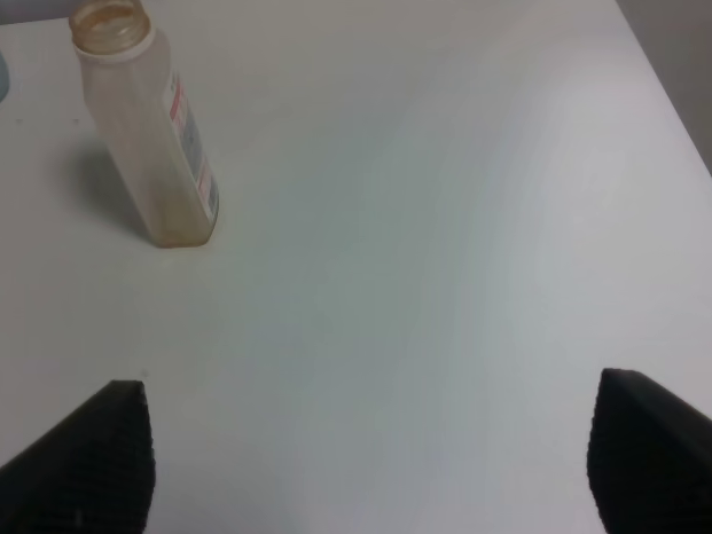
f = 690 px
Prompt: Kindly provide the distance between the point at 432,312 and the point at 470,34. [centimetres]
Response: Approximately 25.4 cm.

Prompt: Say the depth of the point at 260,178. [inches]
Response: Maybe 17.5 in.

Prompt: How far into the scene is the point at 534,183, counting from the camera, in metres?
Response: Around 0.430 m.

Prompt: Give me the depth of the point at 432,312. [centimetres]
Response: It's 37.6 cm away.

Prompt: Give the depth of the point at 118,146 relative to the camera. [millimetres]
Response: It's roughly 348 mm from the lens.

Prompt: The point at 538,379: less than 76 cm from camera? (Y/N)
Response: Y.

